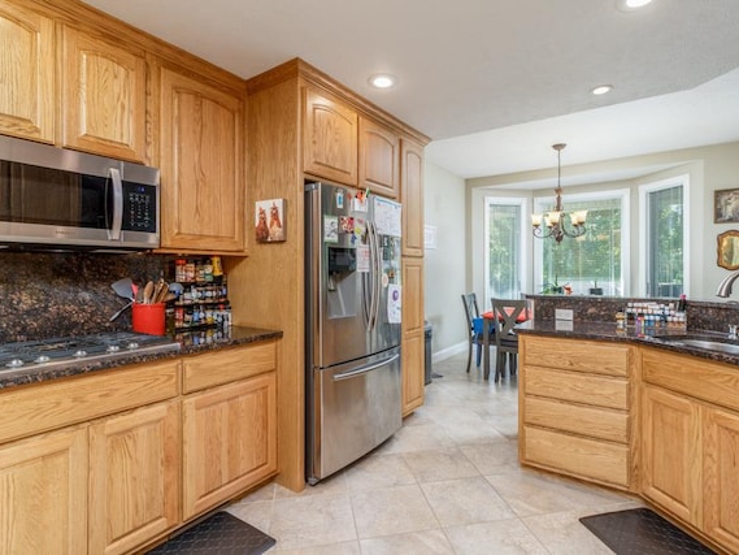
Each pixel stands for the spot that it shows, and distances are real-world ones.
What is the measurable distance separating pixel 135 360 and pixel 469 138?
144 inches

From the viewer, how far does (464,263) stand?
5.84 meters

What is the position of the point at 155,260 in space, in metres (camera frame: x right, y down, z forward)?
(-1.22, -0.10, 2.30)

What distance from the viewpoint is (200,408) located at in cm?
188

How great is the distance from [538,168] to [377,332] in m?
4.05

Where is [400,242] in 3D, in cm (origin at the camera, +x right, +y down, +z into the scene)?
(24, -26, 292)

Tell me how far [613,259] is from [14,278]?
6.33 m

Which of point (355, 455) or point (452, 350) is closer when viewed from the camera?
point (355, 455)

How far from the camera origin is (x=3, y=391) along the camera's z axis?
4.30 ft

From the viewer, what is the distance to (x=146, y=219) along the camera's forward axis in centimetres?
188

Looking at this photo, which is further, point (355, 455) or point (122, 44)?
point (355, 455)

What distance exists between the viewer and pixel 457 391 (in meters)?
3.90

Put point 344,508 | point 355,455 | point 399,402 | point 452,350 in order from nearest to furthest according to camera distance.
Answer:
point 344,508 < point 355,455 < point 399,402 < point 452,350

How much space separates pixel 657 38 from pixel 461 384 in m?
3.30

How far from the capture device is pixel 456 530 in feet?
6.04

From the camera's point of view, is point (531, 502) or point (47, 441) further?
point (531, 502)

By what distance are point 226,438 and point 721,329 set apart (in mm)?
2734

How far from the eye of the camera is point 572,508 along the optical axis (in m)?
1.98

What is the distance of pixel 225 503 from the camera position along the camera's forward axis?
81.4 inches

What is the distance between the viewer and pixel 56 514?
143 cm

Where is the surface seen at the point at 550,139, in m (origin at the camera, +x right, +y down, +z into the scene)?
(1.97, -1.50, 4.15)

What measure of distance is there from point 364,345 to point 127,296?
1.33 metres

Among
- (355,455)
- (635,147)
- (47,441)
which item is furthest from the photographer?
(635,147)
